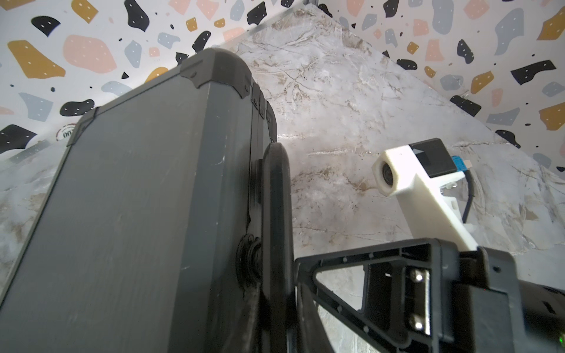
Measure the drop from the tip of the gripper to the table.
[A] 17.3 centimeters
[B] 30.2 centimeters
[A] 17.3 centimeters
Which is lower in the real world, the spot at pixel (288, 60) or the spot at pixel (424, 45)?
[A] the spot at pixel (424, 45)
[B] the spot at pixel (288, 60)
[B] the spot at pixel (288, 60)
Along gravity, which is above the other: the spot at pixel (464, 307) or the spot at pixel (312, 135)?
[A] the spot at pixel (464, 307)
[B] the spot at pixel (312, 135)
[A] the spot at pixel (464, 307)
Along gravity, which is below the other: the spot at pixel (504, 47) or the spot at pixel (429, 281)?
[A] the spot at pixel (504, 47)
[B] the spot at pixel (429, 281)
[A] the spot at pixel (504, 47)
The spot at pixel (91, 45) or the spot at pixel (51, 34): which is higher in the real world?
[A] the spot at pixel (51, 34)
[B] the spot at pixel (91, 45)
[A] the spot at pixel (51, 34)
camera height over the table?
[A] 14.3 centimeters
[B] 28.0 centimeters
[B] 28.0 centimeters
